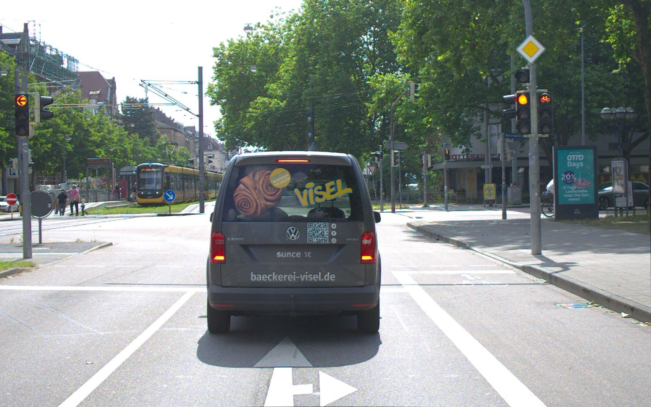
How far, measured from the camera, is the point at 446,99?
7733 centimetres

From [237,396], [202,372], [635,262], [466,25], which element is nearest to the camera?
[237,396]

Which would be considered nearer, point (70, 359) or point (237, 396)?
point (237, 396)

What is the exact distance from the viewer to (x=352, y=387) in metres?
8.71

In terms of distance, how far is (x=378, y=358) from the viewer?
1021 cm

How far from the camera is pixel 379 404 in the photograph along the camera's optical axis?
8.06 meters

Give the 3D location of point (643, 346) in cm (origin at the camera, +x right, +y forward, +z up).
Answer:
(302, 1100, -139)

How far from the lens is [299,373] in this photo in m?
9.53

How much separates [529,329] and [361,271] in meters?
2.24

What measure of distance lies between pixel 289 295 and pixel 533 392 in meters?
3.01

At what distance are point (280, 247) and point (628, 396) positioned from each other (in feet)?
12.7

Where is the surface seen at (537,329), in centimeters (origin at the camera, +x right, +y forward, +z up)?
(225, 1220, -136)

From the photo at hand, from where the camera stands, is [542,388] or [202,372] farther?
[202,372]

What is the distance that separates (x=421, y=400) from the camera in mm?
8219

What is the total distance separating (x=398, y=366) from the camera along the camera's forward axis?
993 cm

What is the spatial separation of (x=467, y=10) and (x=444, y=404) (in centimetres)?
3490

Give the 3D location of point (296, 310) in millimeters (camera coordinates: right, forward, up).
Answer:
(-248, 10915, -1038)

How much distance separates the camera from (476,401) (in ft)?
27.1

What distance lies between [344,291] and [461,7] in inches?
1309

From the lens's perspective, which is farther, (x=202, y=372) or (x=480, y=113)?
(x=480, y=113)

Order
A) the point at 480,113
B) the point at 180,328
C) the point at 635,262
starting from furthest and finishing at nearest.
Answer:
the point at 480,113 > the point at 635,262 > the point at 180,328

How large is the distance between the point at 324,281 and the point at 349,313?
0.46 m

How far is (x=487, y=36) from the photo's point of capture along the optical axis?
149 feet
